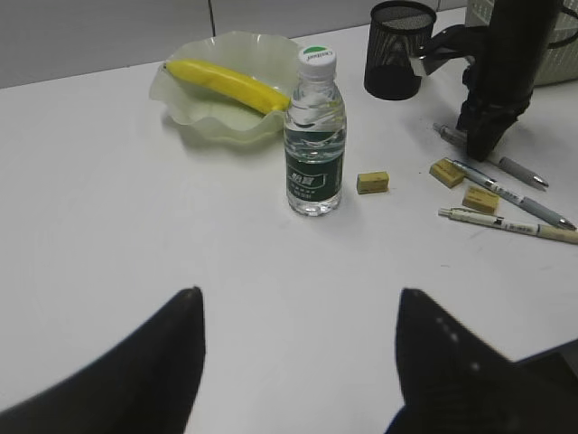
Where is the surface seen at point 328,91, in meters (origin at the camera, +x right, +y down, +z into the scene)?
(0.032, -0.091, 0.371)

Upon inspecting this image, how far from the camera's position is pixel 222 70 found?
578mm

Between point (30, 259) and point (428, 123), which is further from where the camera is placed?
point (428, 123)

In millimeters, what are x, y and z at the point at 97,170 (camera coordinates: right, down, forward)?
(-224, -35, 519)

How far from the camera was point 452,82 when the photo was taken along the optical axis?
0.63 metres

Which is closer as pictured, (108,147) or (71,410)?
(71,410)

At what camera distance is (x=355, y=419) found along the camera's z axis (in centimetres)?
33.1

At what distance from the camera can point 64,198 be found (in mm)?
490

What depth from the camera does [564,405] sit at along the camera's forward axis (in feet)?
0.22

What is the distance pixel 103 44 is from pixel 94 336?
44.1cm

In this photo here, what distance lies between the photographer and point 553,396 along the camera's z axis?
2.79 inches

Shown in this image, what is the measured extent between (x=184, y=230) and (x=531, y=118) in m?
0.45

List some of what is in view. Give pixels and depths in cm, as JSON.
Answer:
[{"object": "bottle", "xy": [314, 136], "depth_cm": 39.1}]

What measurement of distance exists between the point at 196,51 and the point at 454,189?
380mm

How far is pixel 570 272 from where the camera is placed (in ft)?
1.36

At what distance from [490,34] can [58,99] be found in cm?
54.5

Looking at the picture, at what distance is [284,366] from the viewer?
358 mm
